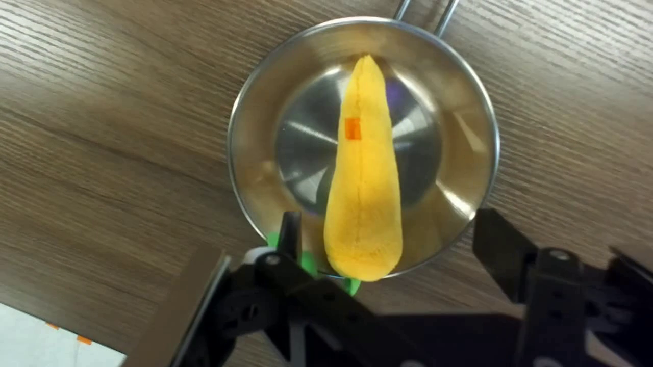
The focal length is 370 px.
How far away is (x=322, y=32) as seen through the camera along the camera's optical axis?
0.18m

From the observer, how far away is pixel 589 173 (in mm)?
203

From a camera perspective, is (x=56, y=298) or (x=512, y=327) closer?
(x=512, y=327)

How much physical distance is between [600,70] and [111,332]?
354 mm

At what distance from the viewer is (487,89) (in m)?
0.20

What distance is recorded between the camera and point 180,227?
0.24 meters

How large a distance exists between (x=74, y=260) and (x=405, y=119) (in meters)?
0.24

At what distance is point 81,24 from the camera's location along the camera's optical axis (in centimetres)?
21.3

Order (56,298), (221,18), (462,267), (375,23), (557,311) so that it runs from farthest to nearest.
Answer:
(56,298) > (462,267) > (221,18) > (375,23) > (557,311)

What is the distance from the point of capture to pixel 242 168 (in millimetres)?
213

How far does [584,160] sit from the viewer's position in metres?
0.20

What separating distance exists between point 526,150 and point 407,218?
7.4 cm

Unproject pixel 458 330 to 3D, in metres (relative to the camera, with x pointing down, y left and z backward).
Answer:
(0.034, -0.030, -0.087)

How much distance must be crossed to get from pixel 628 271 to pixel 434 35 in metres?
0.13

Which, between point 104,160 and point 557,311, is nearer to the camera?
point 557,311

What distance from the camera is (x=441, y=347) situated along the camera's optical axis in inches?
3.24

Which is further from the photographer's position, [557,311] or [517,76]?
[517,76]

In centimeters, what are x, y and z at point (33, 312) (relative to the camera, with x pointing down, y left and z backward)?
(9.6, 22.1, -28.2)

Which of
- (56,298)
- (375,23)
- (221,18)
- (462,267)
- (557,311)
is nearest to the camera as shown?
(557,311)

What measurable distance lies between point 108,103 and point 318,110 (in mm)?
128

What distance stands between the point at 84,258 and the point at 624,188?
0.34m

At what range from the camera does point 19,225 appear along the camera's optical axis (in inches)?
10.22

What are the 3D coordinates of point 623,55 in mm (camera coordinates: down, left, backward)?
(-64, -146, -185)
